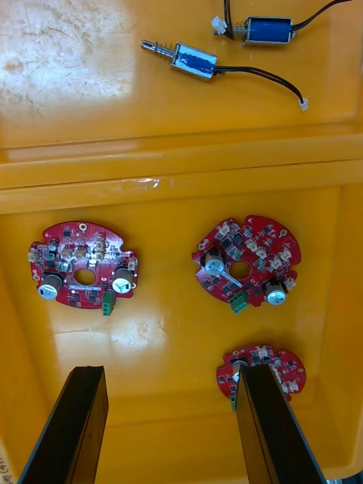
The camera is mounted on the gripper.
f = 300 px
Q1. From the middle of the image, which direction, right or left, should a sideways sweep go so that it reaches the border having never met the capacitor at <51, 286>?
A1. right

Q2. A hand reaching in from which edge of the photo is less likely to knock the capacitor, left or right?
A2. right

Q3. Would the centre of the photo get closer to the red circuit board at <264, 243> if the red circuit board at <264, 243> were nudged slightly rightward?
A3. no

